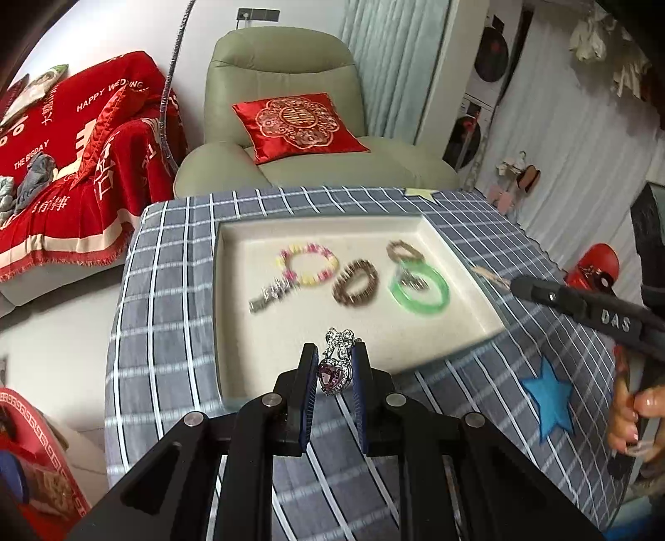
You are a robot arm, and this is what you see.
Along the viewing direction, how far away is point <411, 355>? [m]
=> 0.233
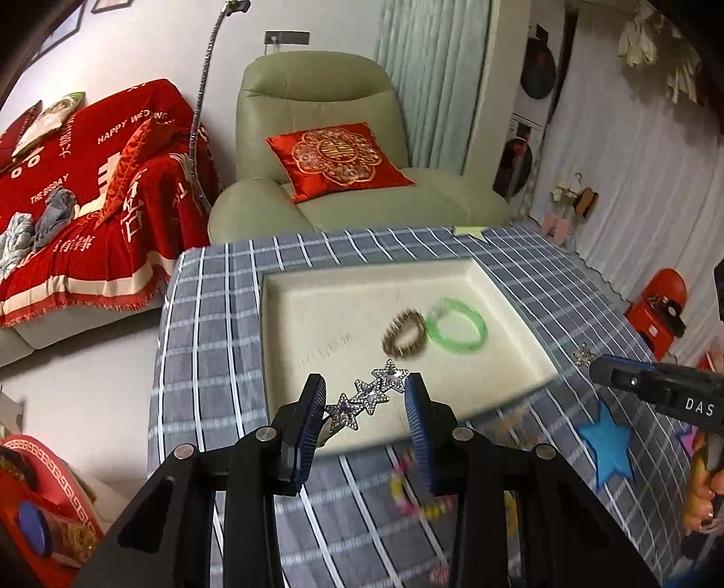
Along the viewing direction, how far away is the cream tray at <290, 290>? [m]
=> 0.327
